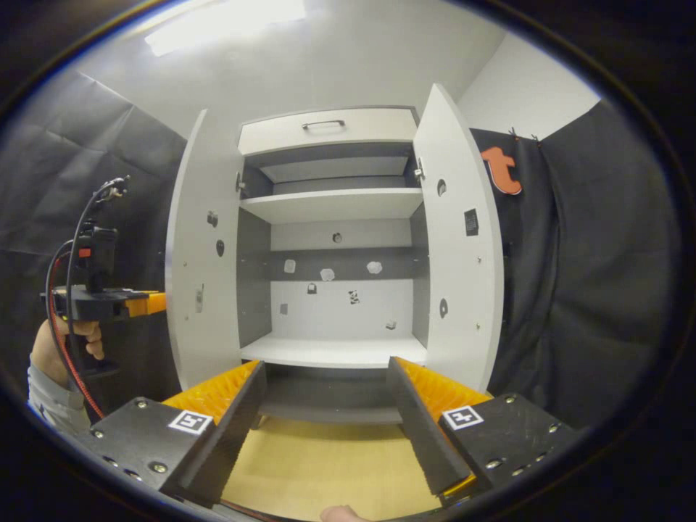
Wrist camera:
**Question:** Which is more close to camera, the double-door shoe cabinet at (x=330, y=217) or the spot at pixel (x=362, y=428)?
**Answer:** the spot at pixel (x=362, y=428)

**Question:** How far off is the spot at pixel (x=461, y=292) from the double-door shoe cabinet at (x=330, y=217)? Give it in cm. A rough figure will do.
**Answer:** 46 cm

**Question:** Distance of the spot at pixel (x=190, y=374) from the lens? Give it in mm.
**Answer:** 222 mm

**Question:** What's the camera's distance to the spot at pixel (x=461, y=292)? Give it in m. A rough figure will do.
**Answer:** 0.28 m

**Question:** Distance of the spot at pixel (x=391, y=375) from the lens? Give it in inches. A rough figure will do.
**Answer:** 5 in

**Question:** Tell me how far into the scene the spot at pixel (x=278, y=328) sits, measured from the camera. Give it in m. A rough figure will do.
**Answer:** 0.64 m

